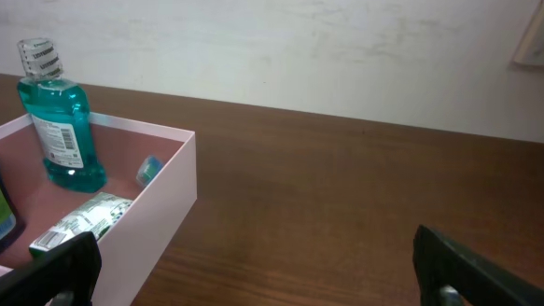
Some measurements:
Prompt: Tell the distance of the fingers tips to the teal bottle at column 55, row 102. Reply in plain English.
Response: Measured from the fingertips, the teal bottle at column 55, row 102 is 28.9 centimeters away.

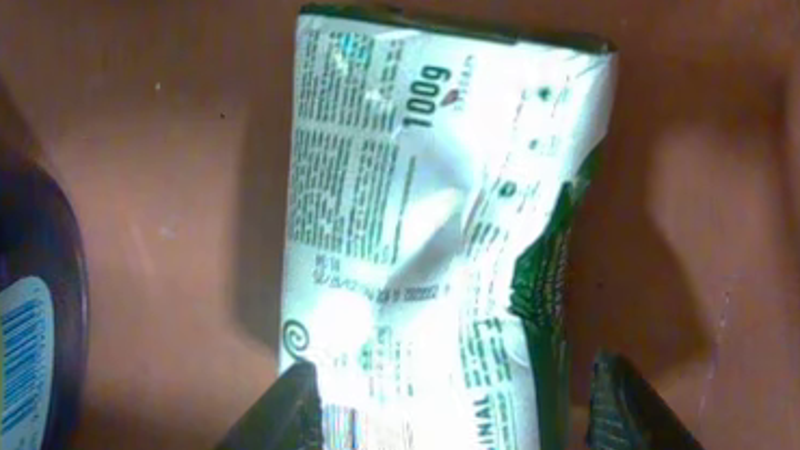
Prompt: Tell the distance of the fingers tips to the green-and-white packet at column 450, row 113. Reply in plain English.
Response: Measured from the fingertips, the green-and-white packet at column 450, row 113 is 4.4 centimeters away.

